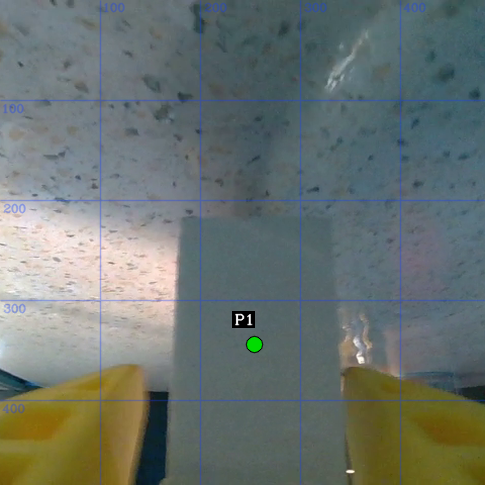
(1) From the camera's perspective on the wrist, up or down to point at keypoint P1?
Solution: Going by the hand-eye camera, the hand must shift toward keypoint P1 up.
